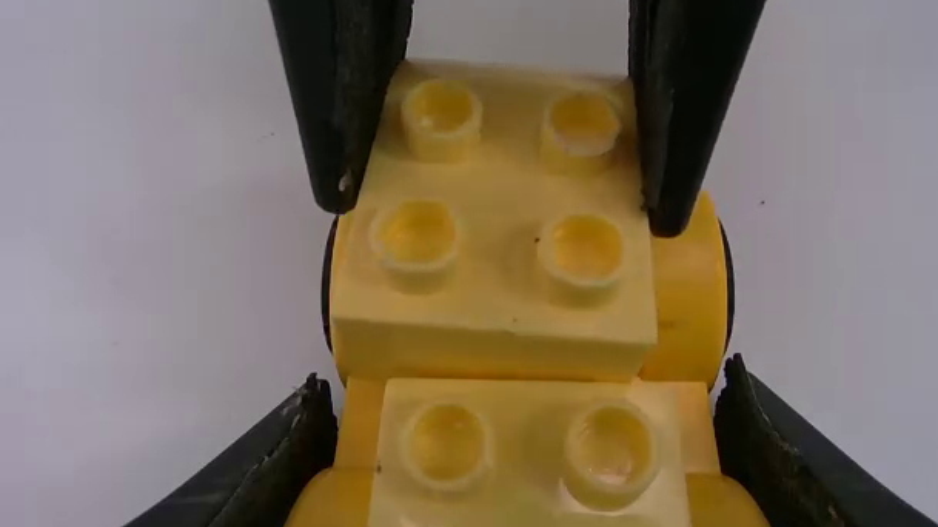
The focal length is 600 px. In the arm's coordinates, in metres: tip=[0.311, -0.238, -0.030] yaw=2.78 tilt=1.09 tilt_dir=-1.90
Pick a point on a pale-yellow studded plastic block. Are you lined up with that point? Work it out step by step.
Pale-yellow studded plastic block: at (493, 301)
Where the gripper would land if lowered vertically: (509, 415)
Offset right in the image ~ 0.001 m
Offset up in the image ~ 0.000 m
Image right, in the arm's axes = (cos(yaw), sin(yaw)) = (cos(2.78), sin(2.78)) = (-0.935, 0.354)
Image up, in the arm's axes = (-sin(yaw), cos(yaw)) = (-0.354, -0.935)
Move = offset right * image right + offset up * image up = 0.001 * (-0.935, 0.354) + 0.000 * (-0.354, -0.935) = (-0.001, 0.000) m
Goal = tip + move = (0.311, -0.238) + (-0.001, 0.000) = (0.310, -0.238) m
Distance to move = sqrt((-0.001)**2 + 0.000**2) = 0.001 m
Lined up (within 0.02 m)? 0.001 < 0.02, so yes
